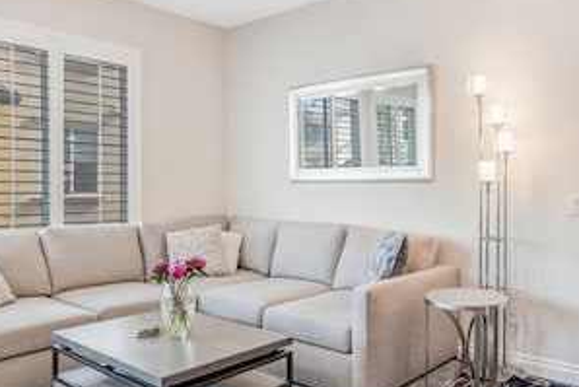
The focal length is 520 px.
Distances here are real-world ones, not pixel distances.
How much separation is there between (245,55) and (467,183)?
2.68 meters

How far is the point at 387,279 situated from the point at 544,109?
4.69ft

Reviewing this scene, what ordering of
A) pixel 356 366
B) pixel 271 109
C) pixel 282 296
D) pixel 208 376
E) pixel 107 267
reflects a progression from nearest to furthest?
pixel 208 376
pixel 356 366
pixel 282 296
pixel 107 267
pixel 271 109

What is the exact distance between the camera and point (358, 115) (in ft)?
13.4

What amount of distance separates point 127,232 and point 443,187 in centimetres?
251

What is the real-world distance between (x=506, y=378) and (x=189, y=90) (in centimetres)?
367

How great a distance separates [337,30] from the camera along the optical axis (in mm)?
4256

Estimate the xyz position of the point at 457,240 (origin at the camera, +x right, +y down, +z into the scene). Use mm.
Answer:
(1182, 325, 3467)

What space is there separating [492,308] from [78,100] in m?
3.52

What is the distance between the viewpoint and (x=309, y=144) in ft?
14.7

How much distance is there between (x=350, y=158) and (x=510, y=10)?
1.61 meters

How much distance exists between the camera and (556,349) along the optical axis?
298 cm

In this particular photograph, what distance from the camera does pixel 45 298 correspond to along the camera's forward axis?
3699mm

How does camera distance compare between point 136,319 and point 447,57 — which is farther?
point 447,57

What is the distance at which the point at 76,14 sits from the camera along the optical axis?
436 cm

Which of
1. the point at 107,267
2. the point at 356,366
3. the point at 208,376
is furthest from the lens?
the point at 107,267

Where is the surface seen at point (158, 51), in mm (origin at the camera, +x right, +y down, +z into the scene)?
(-1117, -1256, 4843)

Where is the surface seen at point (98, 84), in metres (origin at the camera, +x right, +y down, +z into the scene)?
(-1.51, -0.88, 4.51)

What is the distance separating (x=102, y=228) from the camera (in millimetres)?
4252

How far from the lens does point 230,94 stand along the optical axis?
531 cm

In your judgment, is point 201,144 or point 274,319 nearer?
point 274,319

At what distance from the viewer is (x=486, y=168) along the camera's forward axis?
119 inches

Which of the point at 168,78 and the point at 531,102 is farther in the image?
the point at 168,78
